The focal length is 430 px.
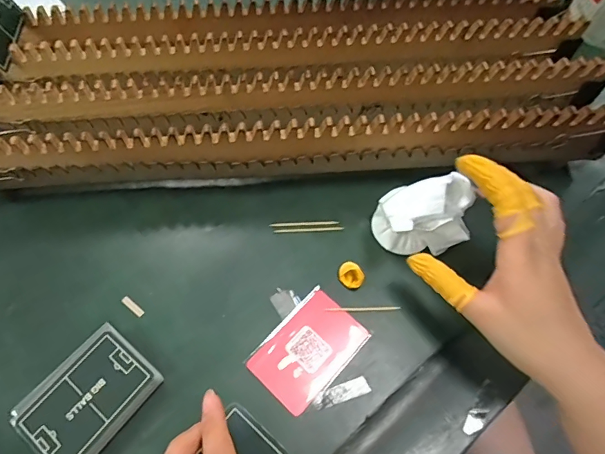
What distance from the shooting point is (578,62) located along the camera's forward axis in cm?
39.9

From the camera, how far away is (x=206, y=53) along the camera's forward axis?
15.75 inches

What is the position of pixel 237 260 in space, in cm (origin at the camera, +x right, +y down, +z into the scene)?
(-5.6, 2.9, 36.7)

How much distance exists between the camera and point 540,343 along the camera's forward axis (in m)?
0.29

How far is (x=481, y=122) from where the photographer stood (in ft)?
1.20

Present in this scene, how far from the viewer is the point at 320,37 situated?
40.6 cm

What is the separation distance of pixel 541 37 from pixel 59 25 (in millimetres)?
474

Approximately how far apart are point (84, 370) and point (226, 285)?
0.12 meters

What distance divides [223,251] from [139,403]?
0.442ft

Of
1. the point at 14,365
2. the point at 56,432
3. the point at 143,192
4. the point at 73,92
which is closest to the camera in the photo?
the point at 56,432

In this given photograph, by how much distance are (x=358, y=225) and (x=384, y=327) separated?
94 mm

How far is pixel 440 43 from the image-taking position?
0.43m

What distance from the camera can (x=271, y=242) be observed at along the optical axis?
378 millimetres

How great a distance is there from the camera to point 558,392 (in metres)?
0.30

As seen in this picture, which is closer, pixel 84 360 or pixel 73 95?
pixel 84 360

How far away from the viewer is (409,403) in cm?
33.2

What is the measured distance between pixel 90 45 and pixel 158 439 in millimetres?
343

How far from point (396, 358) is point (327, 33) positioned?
0.966 feet

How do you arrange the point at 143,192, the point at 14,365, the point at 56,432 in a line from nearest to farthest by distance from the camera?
the point at 56,432, the point at 14,365, the point at 143,192

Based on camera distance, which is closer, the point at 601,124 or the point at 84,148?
the point at 84,148

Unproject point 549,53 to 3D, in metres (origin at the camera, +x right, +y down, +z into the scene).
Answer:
(0.243, -0.172, 0.447)

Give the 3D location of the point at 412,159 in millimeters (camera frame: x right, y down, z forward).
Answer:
(97, -61, 393)
